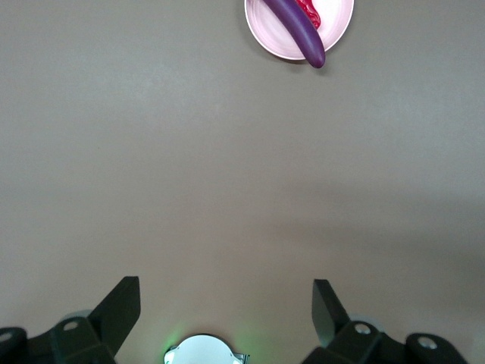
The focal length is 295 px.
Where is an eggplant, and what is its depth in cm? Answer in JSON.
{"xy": [295, 26], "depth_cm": 51.2}
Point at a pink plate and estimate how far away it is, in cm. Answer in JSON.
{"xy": [337, 23], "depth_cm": 54.1}
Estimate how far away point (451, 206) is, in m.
0.620
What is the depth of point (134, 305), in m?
0.144
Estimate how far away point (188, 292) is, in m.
0.681
